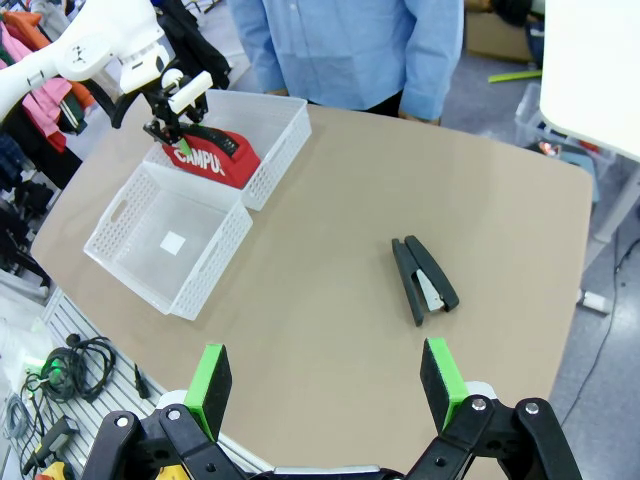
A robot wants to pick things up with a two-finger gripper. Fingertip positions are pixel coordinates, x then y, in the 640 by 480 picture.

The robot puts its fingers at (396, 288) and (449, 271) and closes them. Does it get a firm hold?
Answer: Yes

